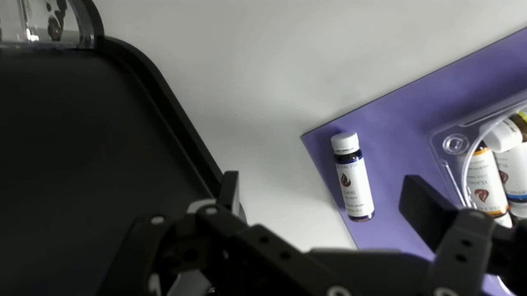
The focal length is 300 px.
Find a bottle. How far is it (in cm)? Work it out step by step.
Pixel: (354, 180)
Edge pixels: (343, 132), (362, 221)
Span in pixels = √((362 − 343)² + (221 − 132)²) = 91 px
Physical span ≈ 7.9 cm
Depth = focal length × physical span ÷ span in pixels = 300 × 7.9 ÷ 91 = 26.0 cm
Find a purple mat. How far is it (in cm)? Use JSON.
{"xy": [395, 123], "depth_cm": 25.4}
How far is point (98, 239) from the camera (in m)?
0.180
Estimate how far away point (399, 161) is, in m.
0.261
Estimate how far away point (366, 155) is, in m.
0.265
